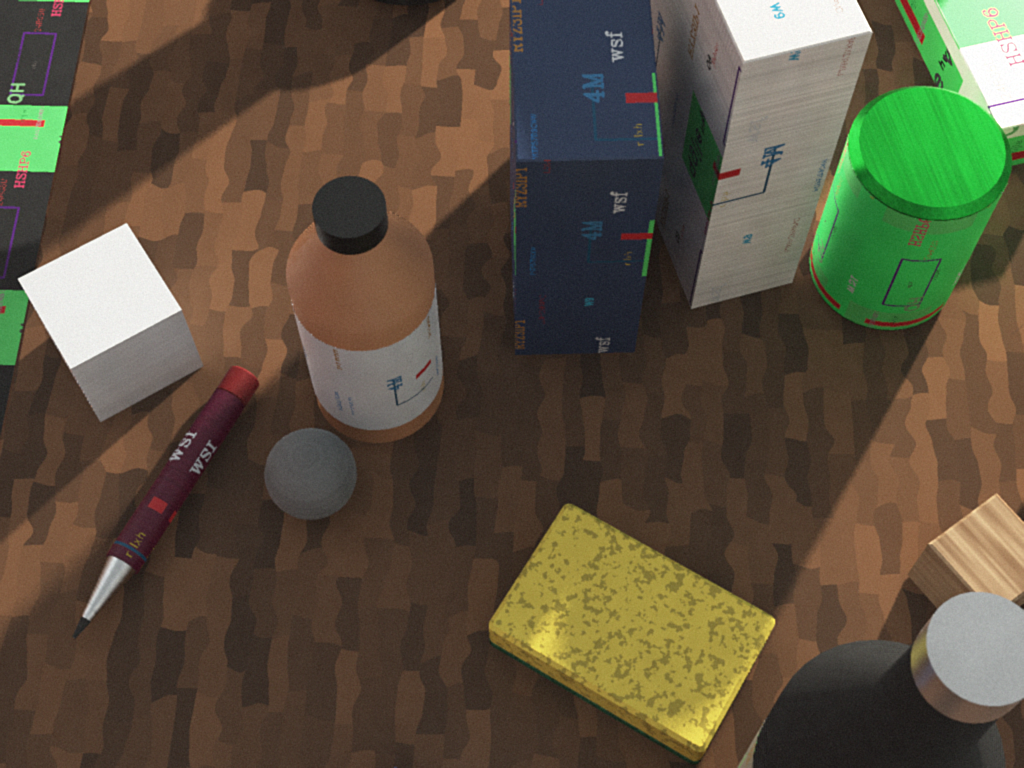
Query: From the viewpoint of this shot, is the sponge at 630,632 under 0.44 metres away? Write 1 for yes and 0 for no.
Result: 0
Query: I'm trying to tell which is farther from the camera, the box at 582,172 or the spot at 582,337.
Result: the spot at 582,337
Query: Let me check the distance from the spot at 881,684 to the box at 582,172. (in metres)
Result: 0.266 metres
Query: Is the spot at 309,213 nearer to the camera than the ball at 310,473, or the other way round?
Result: the ball at 310,473
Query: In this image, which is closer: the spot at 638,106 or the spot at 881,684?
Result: the spot at 881,684
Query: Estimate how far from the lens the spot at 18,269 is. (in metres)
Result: 1.792 metres
